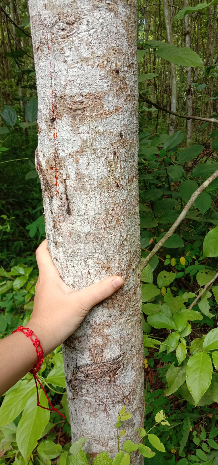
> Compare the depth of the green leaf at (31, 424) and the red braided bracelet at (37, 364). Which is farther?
My answer is the green leaf.
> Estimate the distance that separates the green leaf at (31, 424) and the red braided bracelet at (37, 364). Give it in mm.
Straight line: 176 mm.
